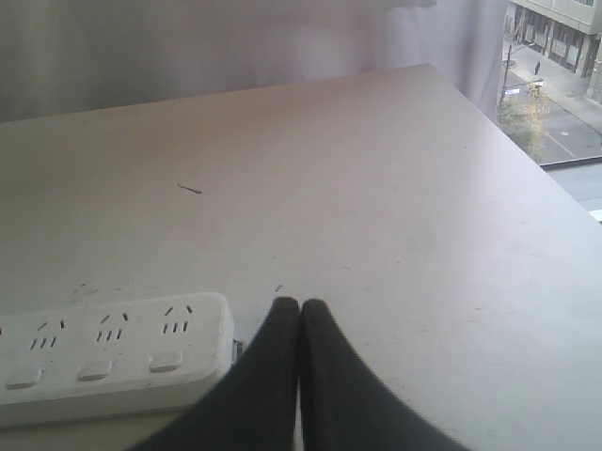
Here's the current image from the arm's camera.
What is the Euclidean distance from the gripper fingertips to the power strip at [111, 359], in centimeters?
20.6

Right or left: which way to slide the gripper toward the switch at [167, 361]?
left

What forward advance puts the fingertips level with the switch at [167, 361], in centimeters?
12.6

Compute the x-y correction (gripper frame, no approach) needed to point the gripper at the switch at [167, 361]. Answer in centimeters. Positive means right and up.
[-7.6, -11.0]

